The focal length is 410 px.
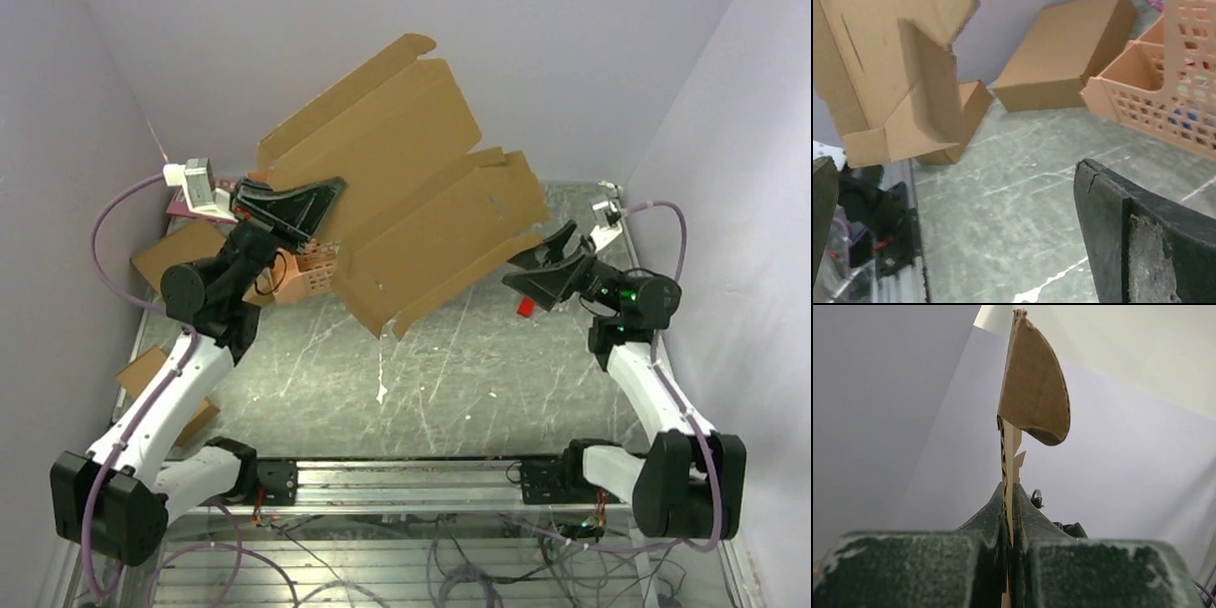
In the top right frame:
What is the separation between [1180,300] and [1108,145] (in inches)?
21.25

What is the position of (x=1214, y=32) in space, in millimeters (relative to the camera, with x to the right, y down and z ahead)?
(169, -102, 359)

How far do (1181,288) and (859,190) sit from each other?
0.603 meters

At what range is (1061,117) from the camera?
70.4cm

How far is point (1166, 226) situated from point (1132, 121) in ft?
1.734

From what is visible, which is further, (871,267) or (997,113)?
(997,113)

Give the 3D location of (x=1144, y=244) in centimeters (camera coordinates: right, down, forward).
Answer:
(2.7, 1.9, 9.2)

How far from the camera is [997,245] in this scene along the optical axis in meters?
0.575

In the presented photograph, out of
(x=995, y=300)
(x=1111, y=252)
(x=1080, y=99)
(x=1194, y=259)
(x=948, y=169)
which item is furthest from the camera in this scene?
(x=948, y=169)

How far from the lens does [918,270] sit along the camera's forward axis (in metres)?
0.613

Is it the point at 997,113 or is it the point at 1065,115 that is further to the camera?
the point at 997,113

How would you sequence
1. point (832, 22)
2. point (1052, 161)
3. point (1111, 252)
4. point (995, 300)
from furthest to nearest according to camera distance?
point (1052, 161), point (995, 300), point (832, 22), point (1111, 252)

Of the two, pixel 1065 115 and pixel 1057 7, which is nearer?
pixel 1065 115

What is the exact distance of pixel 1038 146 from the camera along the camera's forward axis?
0.678 meters

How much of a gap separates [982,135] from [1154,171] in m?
0.338

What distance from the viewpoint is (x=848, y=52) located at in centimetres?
29.6

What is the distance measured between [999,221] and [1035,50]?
0.344 m

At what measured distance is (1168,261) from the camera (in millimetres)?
82

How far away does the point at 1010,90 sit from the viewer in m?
0.739

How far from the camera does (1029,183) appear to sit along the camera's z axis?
629mm

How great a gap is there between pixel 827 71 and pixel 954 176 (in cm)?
42.9

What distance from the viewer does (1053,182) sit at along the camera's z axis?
0.608m

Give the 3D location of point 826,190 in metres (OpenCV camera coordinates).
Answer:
(-0.061, 0.013, 0.129)
